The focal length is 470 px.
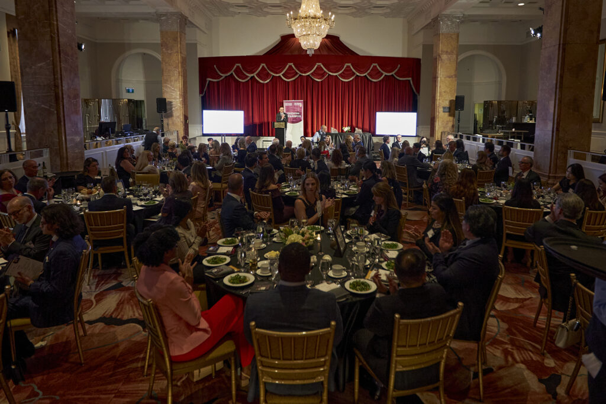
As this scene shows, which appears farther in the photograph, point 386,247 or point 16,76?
point 16,76

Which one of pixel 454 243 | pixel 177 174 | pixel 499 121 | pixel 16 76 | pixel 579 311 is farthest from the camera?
pixel 499 121

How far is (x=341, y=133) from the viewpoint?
17000mm

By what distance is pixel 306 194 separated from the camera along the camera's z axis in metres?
5.29

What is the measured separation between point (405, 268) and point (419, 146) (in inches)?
371

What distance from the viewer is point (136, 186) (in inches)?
271

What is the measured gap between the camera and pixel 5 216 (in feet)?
15.7

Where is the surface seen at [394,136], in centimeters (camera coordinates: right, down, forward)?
(354, -255, 1817)

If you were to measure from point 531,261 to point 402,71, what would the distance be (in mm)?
13351

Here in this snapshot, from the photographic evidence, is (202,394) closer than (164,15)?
Yes

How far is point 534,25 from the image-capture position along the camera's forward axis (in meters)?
16.9

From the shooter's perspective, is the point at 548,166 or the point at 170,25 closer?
the point at 548,166

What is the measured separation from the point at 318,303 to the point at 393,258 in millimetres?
1358

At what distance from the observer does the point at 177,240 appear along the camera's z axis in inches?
116

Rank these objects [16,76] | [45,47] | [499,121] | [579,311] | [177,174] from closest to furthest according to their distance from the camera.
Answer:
[579,311] < [177,174] < [45,47] < [16,76] < [499,121]

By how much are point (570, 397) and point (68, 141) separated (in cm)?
844

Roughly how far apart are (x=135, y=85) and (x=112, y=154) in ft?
30.3

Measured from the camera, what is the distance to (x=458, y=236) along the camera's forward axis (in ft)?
12.6

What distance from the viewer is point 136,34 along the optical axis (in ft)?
58.1

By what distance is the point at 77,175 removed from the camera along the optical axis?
23.3 ft

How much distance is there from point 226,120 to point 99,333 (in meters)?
14.6

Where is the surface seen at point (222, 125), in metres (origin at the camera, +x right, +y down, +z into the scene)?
(-3.10, -2.95, 18.12)

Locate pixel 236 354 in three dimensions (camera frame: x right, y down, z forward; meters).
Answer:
(-0.45, 1.02, 3.16)
